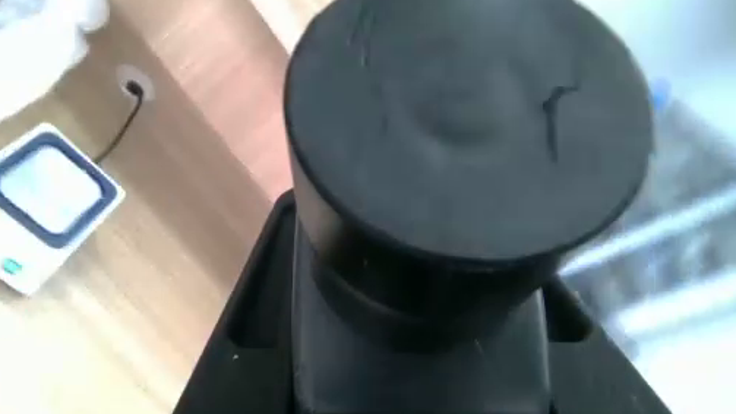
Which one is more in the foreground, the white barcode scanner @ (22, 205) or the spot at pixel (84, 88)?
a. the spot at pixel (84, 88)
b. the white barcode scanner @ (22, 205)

b

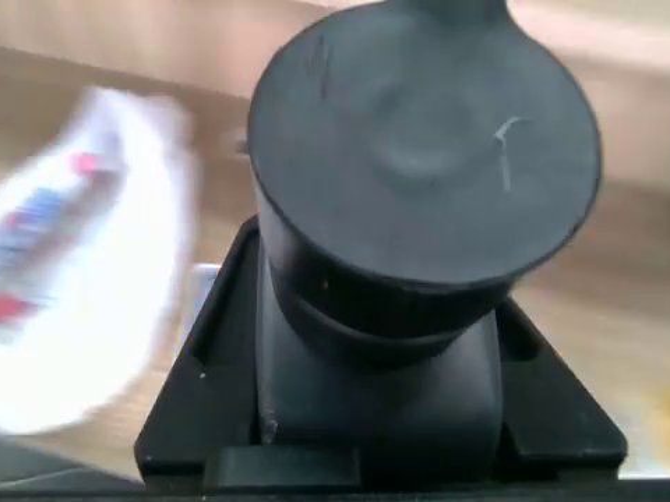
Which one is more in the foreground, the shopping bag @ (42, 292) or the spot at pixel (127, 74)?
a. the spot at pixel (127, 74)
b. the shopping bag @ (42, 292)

b

